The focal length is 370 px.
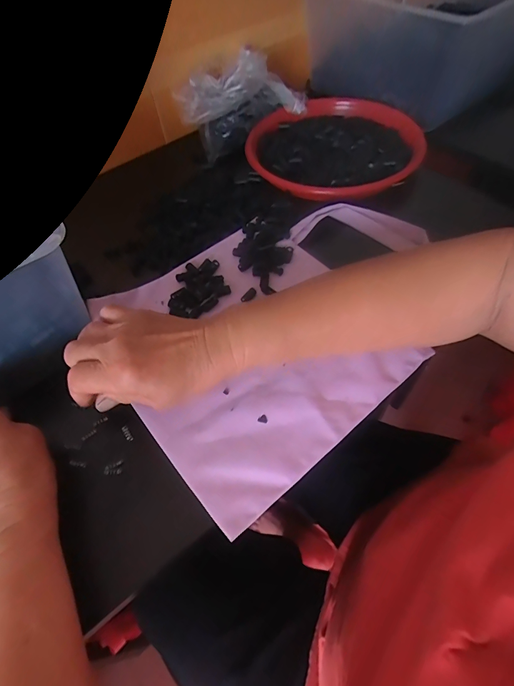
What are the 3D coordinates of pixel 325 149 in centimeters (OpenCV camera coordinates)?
(9.0, -25.4, 48.8)

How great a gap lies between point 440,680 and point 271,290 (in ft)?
1.032

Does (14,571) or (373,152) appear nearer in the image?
(14,571)

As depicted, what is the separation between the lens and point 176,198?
49.1cm

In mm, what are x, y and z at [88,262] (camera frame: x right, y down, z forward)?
(-205, -98, 450)

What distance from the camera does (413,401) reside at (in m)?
1.113

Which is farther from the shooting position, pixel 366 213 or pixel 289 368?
pixel 366 213

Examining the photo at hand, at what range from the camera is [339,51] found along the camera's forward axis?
55.9 centimetres

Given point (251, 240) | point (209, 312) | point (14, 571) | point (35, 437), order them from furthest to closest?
point (251, 240)
point (209, 312)
point (35, 437)
point (14, 571)

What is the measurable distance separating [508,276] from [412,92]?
1.532 feet

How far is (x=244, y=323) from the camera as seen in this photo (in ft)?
0.953

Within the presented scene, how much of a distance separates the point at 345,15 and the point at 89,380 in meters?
0.581

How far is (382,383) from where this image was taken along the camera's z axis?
0.327 meters

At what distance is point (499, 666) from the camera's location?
0.553ft

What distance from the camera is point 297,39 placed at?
0.600 metres

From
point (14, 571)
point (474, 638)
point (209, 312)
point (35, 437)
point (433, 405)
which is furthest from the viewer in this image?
point (433, 405)

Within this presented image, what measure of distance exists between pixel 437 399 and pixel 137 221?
0.964 metres

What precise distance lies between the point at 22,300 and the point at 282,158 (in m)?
0.370

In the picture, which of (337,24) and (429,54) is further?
(337,24)

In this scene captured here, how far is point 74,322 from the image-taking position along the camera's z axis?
0.328 meters

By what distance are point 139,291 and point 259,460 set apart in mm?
223

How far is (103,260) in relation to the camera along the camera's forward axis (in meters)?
0.453

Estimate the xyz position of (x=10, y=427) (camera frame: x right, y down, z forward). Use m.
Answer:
(-0.183, 0.063, 0.274)
